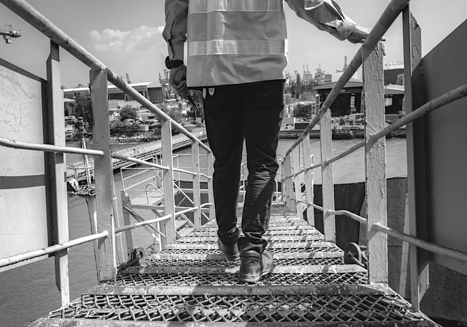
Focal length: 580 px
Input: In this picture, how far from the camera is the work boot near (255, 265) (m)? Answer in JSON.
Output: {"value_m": 2.458}
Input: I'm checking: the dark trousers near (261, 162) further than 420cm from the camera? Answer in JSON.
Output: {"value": false}
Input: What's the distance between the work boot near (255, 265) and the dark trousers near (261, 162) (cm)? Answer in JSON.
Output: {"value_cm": 46.9}
